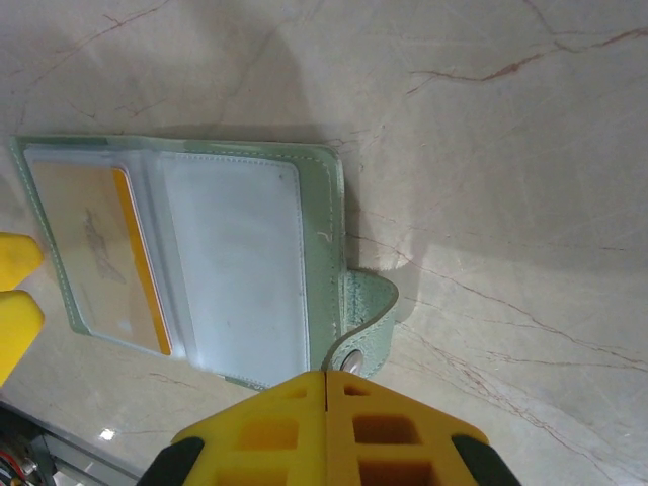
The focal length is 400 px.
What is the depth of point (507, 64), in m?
0.093
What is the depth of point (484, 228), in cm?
11.0
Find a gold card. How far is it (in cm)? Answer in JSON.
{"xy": [86, 199], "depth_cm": 16.0}
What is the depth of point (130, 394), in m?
0.231
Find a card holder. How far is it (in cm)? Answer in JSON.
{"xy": [198, 250], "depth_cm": 14.7}
